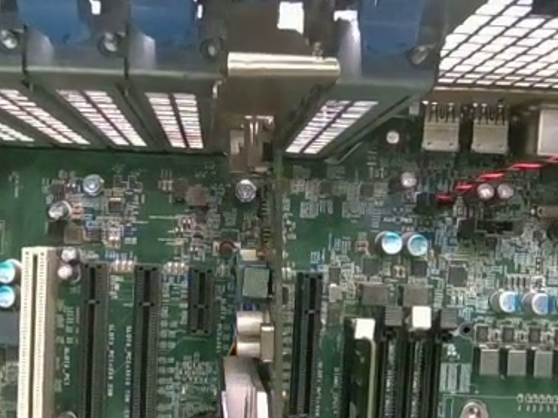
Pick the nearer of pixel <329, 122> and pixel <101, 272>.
Should be pixel <329, 122>.
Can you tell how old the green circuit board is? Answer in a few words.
No, the photo can't show that.
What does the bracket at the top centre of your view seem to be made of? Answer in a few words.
It looks like metal.
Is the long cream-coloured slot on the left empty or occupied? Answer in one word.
Empty
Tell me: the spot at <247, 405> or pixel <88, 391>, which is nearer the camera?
The spot at <247, 405> is in front.
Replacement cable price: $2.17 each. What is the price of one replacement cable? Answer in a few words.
$2.17 each
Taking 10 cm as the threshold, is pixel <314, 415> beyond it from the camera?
Yes
